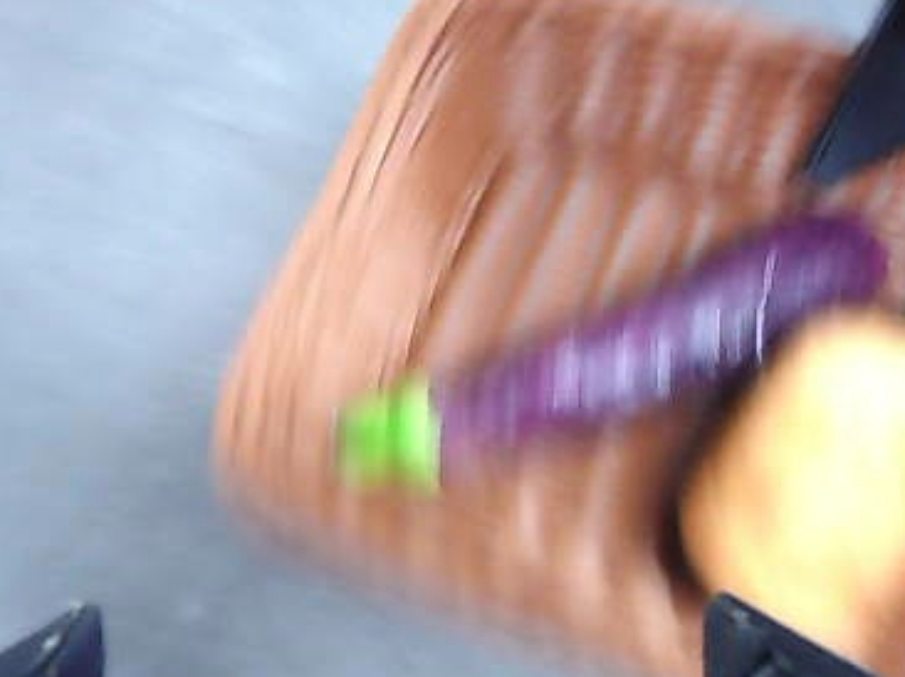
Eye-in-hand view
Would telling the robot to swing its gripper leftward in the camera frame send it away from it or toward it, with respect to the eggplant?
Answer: away from it
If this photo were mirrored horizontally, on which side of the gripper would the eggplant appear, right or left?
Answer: left
